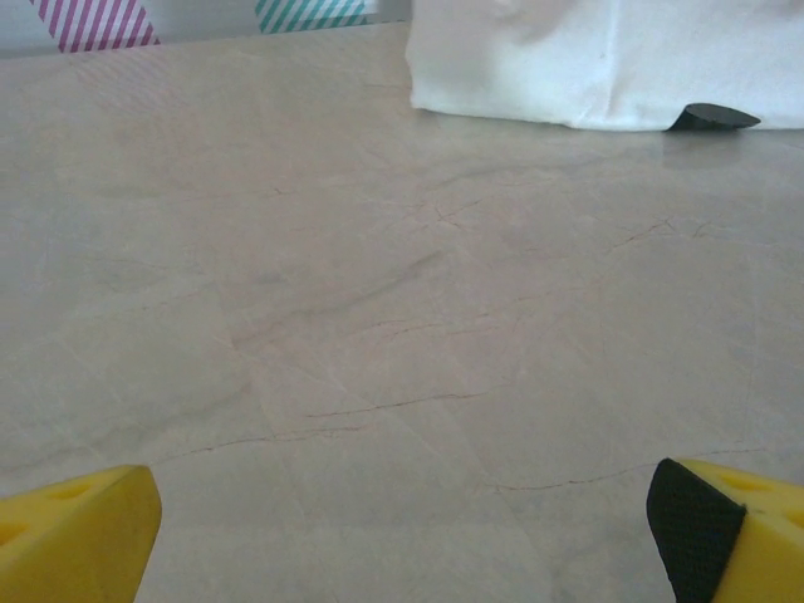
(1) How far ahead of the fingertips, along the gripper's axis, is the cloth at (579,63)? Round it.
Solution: Estimated 20 cm.
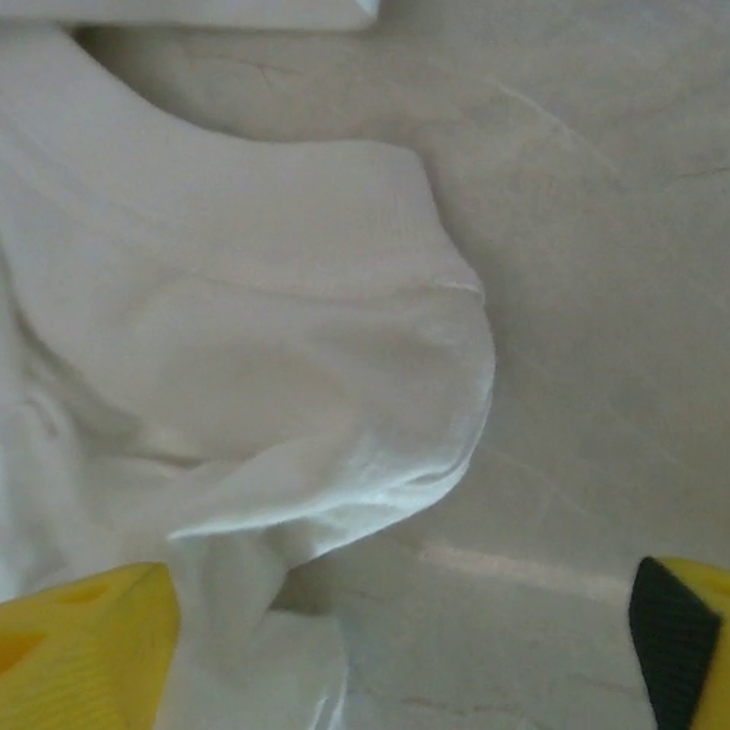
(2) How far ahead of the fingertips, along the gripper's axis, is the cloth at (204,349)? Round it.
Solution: Estimated 5 cm.
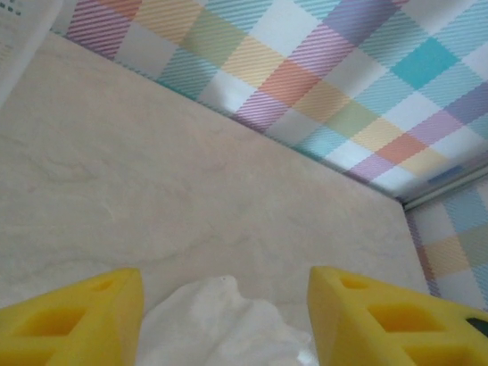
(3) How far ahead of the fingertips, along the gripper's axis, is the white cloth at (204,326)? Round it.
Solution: Estimated 24 cm.
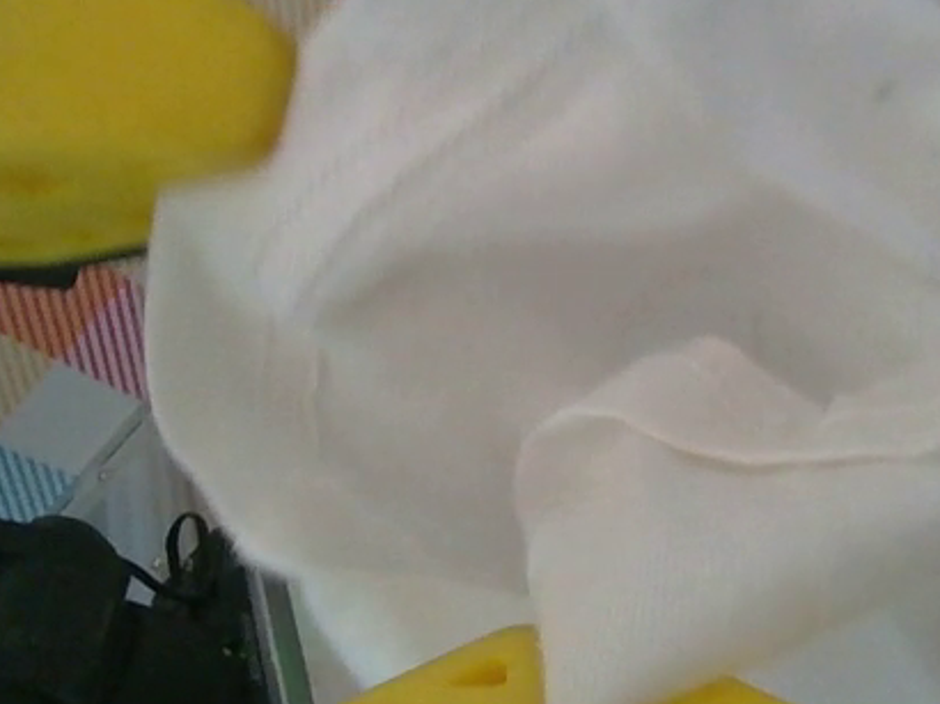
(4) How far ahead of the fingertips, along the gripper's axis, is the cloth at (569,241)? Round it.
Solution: Estimated 2 cm.
